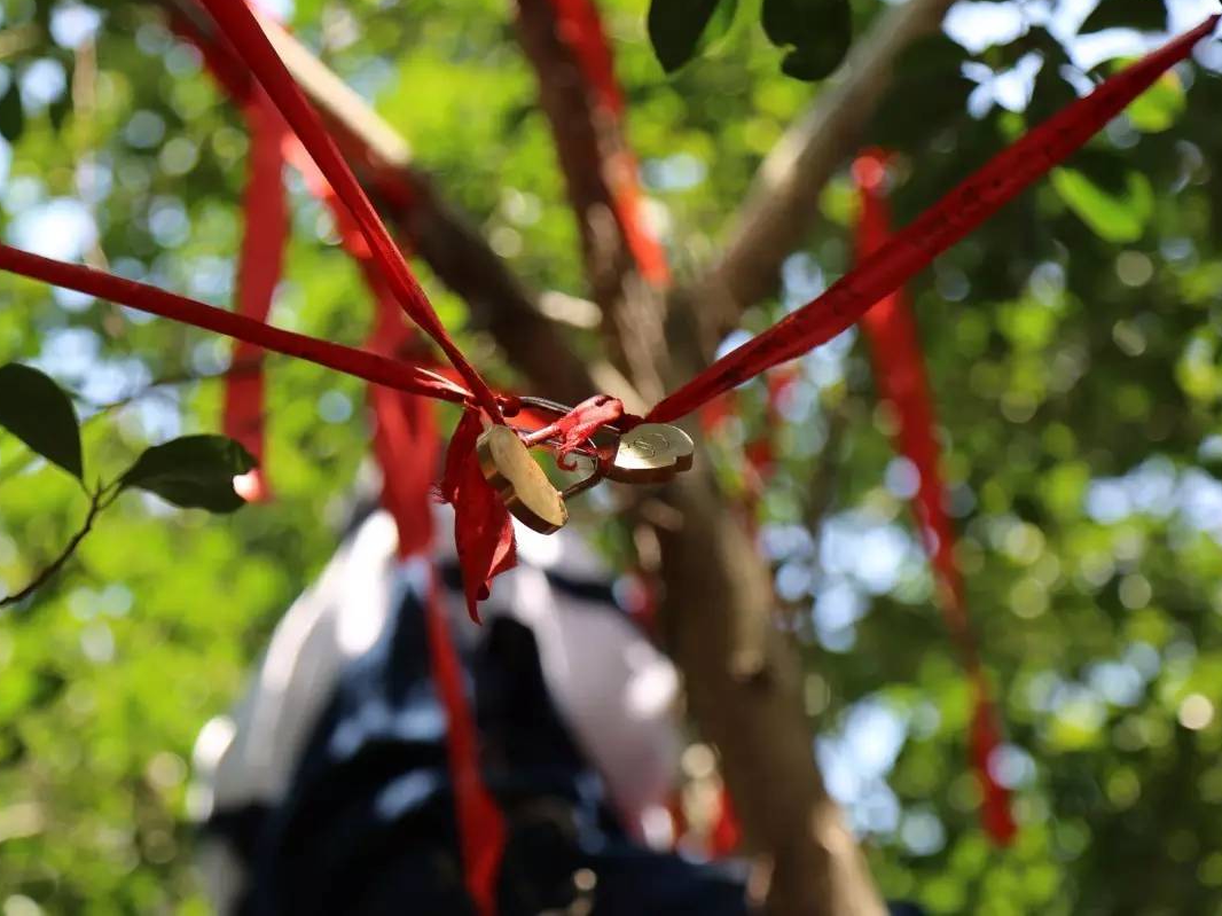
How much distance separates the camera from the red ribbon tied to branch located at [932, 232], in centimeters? Looks like 86.6 centimeters.
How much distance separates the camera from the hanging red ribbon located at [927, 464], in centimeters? Looks like 146.3 centimeters.
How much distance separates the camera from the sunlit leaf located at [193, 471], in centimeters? Looks like 97.7 centimeters.
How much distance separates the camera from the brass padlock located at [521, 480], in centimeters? Looks like 78.1 centimeters.
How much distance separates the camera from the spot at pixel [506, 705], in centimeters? Looks like 131.8 centimeters.
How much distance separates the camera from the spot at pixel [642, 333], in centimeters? Looks like 136.2 centimeters.
